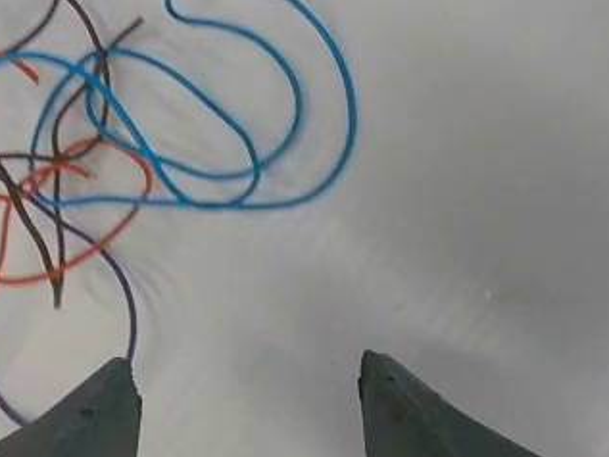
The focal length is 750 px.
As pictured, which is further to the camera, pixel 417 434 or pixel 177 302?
pixel 177 302

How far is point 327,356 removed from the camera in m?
0.198

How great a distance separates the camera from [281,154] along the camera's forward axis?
8.24 inches

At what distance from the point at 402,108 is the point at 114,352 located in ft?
0.351

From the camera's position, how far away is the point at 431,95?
200mm

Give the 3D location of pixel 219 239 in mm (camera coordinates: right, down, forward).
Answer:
(-24, 3, 211)

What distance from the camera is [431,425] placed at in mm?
103

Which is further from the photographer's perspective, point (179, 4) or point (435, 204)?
point (179, 4)

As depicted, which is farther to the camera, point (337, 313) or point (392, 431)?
point (337, 313)

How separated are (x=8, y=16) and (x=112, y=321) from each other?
10.7 cm

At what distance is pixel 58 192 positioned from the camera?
0.228 meters

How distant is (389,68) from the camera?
20.4 cm

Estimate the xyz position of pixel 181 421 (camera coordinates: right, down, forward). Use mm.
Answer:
(-35, 55, 207)

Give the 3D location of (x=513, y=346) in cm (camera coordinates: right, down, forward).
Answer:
(5.1, 2.9, 18.6)

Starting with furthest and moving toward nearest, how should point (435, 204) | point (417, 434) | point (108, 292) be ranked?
point (108, 292) > point (435, 204) > point (417, 434)

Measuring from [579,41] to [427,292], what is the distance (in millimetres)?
72

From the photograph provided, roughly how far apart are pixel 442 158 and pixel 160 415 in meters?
0.105

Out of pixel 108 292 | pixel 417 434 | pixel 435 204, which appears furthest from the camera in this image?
pixel 108 292

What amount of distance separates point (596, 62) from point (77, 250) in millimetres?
151

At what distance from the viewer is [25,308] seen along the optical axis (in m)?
0.227

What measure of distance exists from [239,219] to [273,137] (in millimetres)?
25

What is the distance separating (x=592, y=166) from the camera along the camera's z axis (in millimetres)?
187

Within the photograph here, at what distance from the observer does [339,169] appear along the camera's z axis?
0.670 ft
